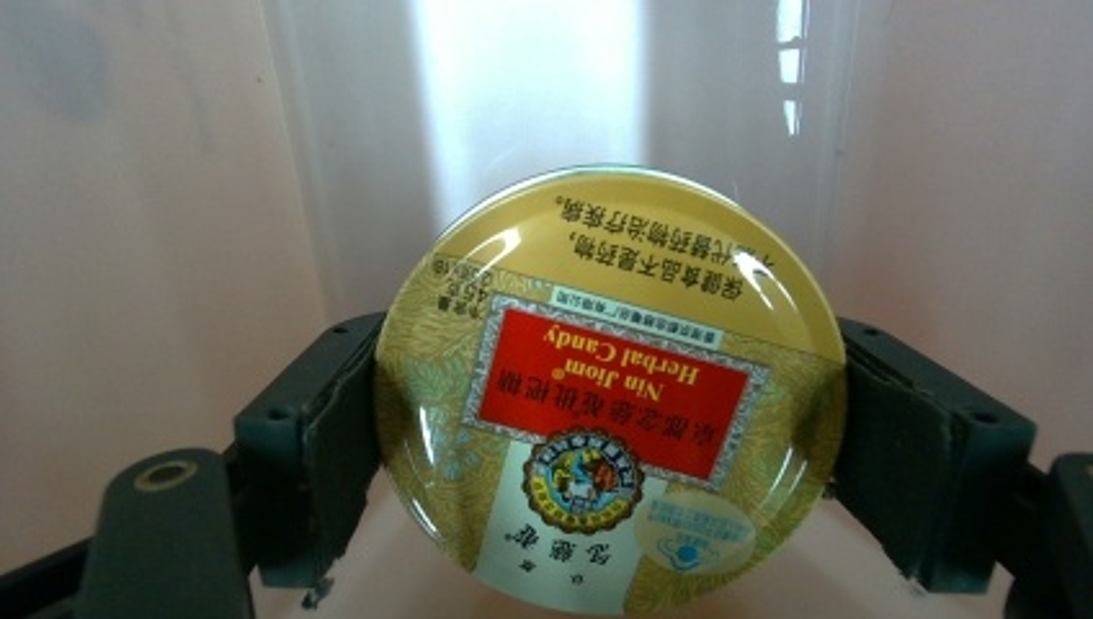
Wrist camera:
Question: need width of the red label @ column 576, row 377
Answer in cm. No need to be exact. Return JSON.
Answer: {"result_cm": 1}

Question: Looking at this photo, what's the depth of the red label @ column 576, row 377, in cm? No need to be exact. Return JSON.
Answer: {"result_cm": 7}

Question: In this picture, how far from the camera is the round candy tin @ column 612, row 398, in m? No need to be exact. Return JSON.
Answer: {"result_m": 0.07}

